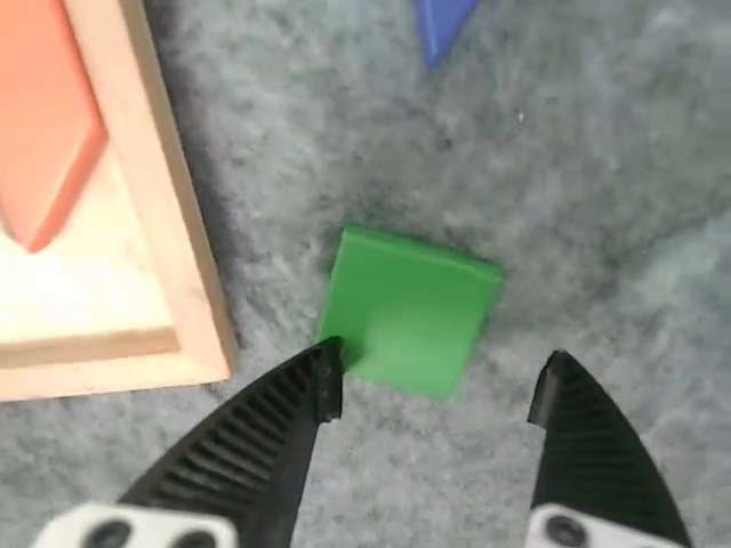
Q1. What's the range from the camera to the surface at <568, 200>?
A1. 4.4 in.

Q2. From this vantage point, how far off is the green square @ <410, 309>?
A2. 4.5 in.

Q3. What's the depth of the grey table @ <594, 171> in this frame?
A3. 4.3 in.

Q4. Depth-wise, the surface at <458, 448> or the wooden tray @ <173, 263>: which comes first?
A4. The wooden tray @ <173, 263>.

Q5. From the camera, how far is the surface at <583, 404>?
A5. 4.0 in.

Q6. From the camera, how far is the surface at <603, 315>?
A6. 4.9 in.

